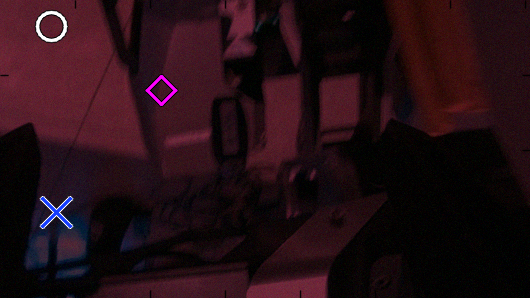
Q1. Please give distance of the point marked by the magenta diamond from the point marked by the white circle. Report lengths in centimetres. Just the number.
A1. 34.3

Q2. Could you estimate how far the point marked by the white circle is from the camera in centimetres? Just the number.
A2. 88.8

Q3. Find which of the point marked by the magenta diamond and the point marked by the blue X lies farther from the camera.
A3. point marked by the blue X

